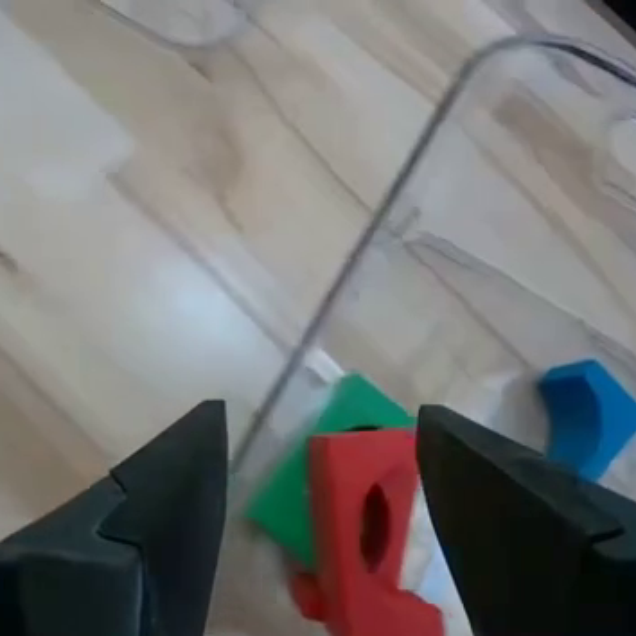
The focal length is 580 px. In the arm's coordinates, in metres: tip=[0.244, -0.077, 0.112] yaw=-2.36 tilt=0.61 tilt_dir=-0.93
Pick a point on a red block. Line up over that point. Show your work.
Red block: at (363, 468)
Going straight down, the gripper lands at: (271, 449)
Gap right in the image ≈ 0.022 m
Gap up in the image ≈ -0.008 m
Image right, in the arm's axes = (cos(yaw), sin(yaw)) = (cos(-2.36), sin(-2.36)) = (-0.710, -0.704)
Image up, in the arm's axes = (-sin(yaw), cos(yaw)) = (0.704, -0.710)
Move = gap right * image right + gap up * image up = 0.022 * (-0.710, -0.704) + (-0.008) * (0.704, -0.710) = (-0.021, -0.010) m
New position = tip + move = (0.244, -0.077) + (-0.021, -0.010) = (0.223, -0.087) m
Length of the move = sqrt((-0.021)^2 + (-0.010)^2) = 0.023 m
Lined up to begin with (within 0.02 m)? 0.023 >= 0.02, so no
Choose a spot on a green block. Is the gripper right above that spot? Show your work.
Green block: at (360, 406)
Going straight down, the gripper lands at: (271, 449)
Gap right in the image ≈ 0.027 m
Gap up in the image ≈ 0.013 m
Image right, in the arm's axes = (cos(yaw), sin(yaw)) = (cos(-2.36), sin(-2.36)) = (-0.710, -0.704)
Image up, in the arm's axes = (-sin(yaw), cos(yaw)) = (0.704, -0.710)
Move = gap right * image right + gap up * image up = 0.027 * (-0.710, -0.704) + 0.013 * (0.704, -0.710) = (-0.010, -0.028) m
New position = tip + move = (0.244, -0.077) + (-0.010, -0.028) = (0.234, -0.105) m
Length of the move = sqrt((-0.010)^2 + (-0.028)^2) = 0.030 m
Lined up (within 0.02 m)? 0.030 >= 0.02, so no
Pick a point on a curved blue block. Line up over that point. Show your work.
Curved blue block: at (595, 412)
Going straight down, the gripper lands at: (271, 449)
Gap right in the image ≈ 0.119 m
Gap up in the image ≈ 0.013 m
Image right, in the arm's axes = (cos(yaw), sin(yaw)) = (cos(-2.36), sin(-2.36)) = (-0.710, -0.704)
Image up, in the arm's axes = (-sin(yaw), cos(yaw)) = (0.704, -0.710)
Move = gap right * image right + gap up * image up = 0.119 * (-0.710, -0.704) + 0.013 * (0.704, -0.710) = (-0.075, -0.093) m
New position = tip + move = (0.244, -0.077) + (-0.075, -0.093) = (0.169, -0.170) m
Length of the move = sqrt((-0.075)^2 + (-0.093)^2) = 0.119 m
Lined up to begin with (within 0.02 m)? 0.119 >= 0.02, so no
